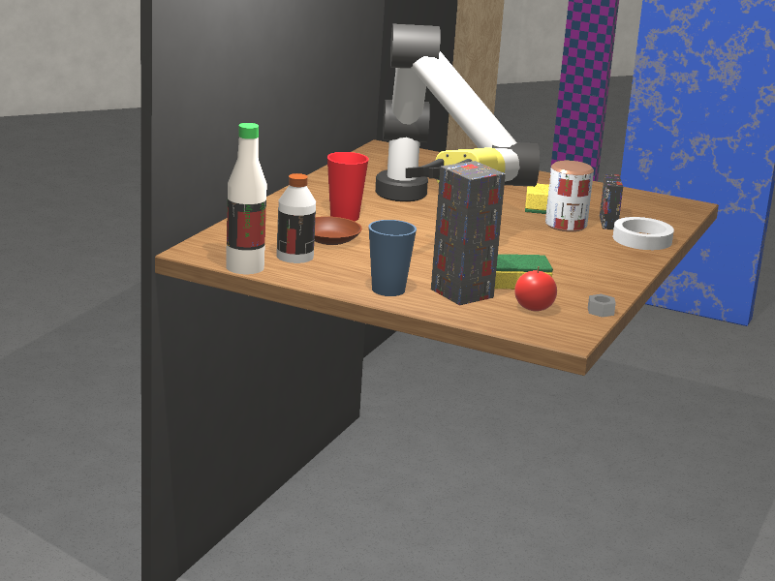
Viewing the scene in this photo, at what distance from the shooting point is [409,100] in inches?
101.38

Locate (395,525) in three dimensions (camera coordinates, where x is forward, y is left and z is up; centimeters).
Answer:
(286.5, -1.6, -45.7)

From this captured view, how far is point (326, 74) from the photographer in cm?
277.2

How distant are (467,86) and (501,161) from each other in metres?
0.159

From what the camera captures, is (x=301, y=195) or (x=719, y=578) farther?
(x=719, y=578)

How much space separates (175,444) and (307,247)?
45.0 centimetres

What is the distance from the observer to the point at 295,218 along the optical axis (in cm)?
232.3

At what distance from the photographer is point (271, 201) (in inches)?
103.43

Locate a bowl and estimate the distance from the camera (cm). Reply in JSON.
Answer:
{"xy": [335, 230], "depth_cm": 248.8}

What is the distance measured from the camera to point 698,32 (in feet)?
12.208

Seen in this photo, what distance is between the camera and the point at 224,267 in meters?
2.314

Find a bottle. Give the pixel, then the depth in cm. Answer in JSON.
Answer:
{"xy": [296, 222], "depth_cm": 232.5}

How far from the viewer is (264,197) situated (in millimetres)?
2268

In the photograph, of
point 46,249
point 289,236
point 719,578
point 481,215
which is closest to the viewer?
point 481,215

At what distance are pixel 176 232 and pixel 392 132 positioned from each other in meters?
0.468

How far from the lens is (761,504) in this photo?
302.8 centimetres

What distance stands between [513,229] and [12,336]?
1.530 meters

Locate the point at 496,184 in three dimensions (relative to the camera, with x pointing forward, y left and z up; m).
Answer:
(2.187, -0.162, 0.157)

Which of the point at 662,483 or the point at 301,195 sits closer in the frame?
the point at 301,195
